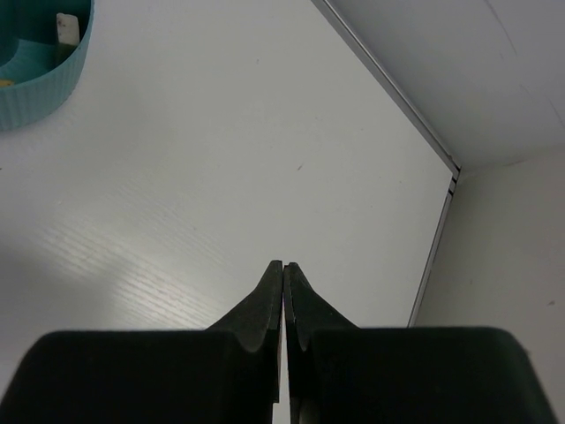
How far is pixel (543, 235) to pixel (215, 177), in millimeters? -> 484 mm
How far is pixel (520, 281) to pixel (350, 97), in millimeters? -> 362 mm
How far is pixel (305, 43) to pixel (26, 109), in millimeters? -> 339 mm
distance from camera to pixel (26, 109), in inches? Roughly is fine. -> 9 in
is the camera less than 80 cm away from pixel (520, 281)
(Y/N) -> Y
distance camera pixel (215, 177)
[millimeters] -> 360 mm
